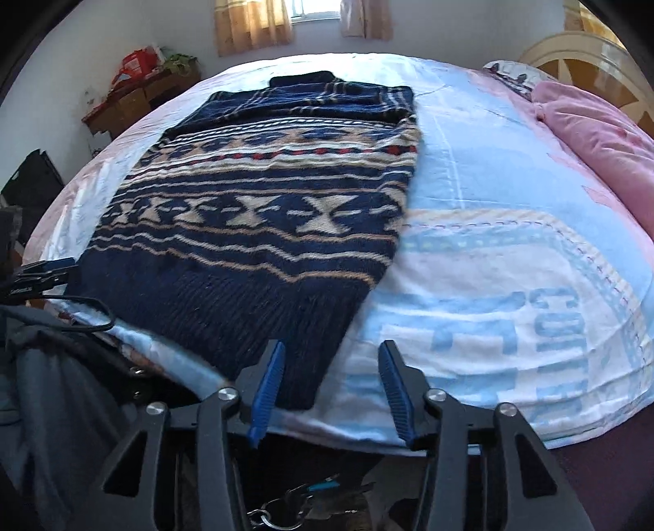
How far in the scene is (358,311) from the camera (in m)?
0.155

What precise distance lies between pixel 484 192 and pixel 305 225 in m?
0.177

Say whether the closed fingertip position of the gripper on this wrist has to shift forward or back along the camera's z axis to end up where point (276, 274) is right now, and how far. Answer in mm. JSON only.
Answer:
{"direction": "forward", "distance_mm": 48}

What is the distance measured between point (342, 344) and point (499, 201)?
200 millimetres

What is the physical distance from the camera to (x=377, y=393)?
4.93 inches

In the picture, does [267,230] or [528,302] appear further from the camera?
[267,230]

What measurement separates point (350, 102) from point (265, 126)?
0.486 ft

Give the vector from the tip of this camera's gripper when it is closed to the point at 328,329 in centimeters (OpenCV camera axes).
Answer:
(-0.2, -0.8, 1.6)

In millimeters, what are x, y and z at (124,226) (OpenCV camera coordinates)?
(-274, -73, 247)

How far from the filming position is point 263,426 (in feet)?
0.235

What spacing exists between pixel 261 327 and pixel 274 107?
0.375 m

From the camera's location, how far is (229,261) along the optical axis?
19.2 cm

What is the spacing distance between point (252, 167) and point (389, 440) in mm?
283

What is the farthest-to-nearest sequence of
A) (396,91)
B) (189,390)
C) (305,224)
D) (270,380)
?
1. (396,91)
2. (305,224)
3. (189,390)
4. (270,380)

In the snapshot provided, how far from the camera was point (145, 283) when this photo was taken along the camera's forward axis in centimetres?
19.1

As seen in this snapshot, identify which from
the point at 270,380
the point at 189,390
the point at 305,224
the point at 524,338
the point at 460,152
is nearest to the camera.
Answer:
the point at 270,380

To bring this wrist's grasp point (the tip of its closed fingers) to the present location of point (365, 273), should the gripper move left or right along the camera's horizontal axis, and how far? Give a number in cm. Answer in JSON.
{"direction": "right", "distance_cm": 2.3}

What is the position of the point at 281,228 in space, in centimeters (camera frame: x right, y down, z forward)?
(-4.0, -4.4, 20.2)

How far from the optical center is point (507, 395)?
4.22 inches

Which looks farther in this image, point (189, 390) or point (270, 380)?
point (189, 390)

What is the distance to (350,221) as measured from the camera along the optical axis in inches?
7.68

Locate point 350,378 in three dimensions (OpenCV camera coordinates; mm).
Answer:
(12, 54, 131)

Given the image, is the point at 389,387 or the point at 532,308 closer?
the point at 389,387

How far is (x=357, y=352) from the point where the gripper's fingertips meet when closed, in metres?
0.019

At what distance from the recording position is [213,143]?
12.06 inches

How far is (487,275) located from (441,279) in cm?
3.8

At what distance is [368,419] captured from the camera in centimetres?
11.9
